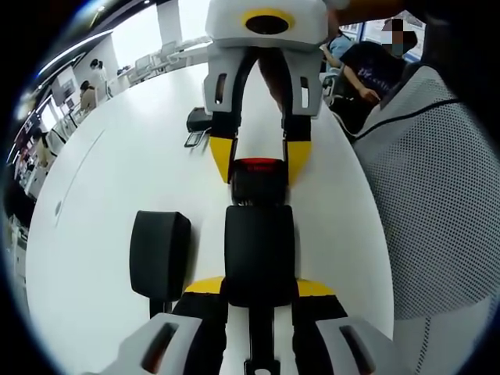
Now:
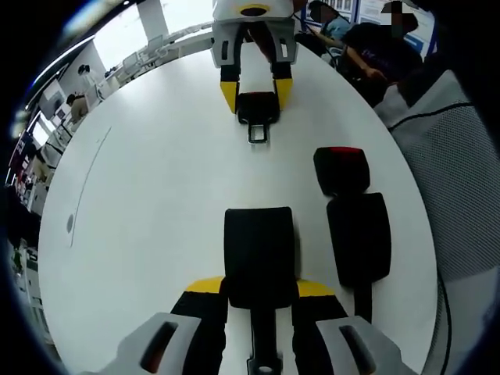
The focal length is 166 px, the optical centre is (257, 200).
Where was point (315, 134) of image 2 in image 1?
[253, 145]
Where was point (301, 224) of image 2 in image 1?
[208, 229]
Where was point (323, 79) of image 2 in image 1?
hidden
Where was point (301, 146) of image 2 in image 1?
hidden
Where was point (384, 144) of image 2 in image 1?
[339, 156]
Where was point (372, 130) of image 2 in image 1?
[327, 140]
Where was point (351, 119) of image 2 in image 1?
hidden
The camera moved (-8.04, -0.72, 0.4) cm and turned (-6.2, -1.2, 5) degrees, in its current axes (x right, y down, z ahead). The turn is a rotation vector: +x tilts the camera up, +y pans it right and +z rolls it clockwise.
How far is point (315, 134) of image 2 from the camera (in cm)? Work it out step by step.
In image 1: (253, 145)
Lens distortion: too large to triangulate
Estimated depth: about 18.8 cm
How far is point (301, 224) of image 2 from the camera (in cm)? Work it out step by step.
In image 1: (208, 229)
Lens distortion: small
Corrected for the turn = (208, 229) rotated by (6.2, 1.2, -5) degrees = (214, 215)
Parallax in x = 214 - 301 = -87 px
Pixels from centre = 214 - 257 = -43 px
Depth = (focal length * move right - pixels from centre * move ahead) / parallax = (166 * (-8.04) - (-43) * 0.4) / (-87) = (-1334.64 - (-17.2)) / (-87) = -1317.44 / (-87) = 15.1 cm
